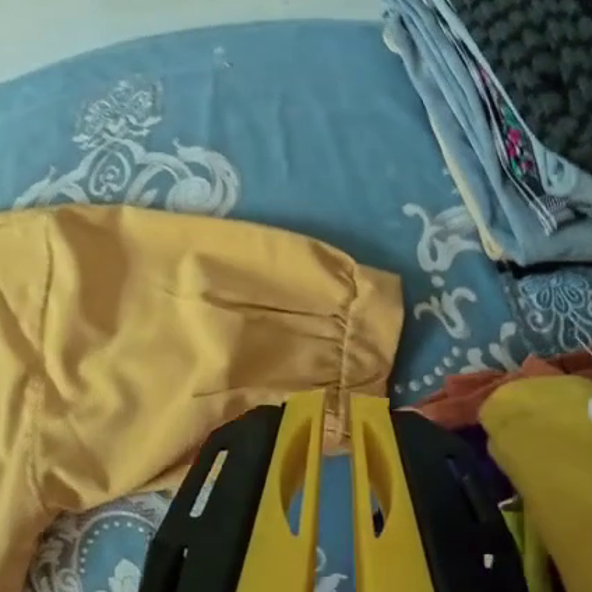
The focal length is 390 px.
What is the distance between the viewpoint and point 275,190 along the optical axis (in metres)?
0.395

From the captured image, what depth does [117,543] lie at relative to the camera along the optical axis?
0.796 ft

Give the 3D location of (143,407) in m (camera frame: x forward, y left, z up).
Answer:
(0.270, 0.115, -0.076)

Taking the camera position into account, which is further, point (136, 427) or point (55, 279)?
point (55, 279)

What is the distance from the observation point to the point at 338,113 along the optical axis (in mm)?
452

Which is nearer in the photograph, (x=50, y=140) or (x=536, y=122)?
(x=536, y=122)

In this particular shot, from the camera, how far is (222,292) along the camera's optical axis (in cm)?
31.2

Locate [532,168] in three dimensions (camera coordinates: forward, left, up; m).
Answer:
(0.274, -0.180, 0.112)

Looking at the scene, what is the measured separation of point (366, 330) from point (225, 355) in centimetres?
11.1

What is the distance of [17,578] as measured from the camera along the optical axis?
0.219m

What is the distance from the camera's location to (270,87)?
479mm

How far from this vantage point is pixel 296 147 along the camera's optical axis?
42.5 cm

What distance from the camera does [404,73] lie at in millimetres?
498

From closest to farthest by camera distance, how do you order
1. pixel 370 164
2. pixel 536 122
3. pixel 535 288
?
pixel 536 122
pixel 535 288
pixel 370 164

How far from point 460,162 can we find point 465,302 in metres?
0.127

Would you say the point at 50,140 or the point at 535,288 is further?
the point at 50,140

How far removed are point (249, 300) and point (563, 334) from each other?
0.288m

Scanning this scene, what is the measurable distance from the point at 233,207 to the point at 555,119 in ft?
0.934

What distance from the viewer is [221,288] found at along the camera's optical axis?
1.038ft

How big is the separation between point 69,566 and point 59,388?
14.5 cm

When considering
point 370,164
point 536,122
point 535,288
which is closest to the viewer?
point 536,122

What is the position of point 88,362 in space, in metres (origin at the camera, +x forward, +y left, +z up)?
(0.300, 0.173, -0.046)

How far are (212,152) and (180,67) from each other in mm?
202
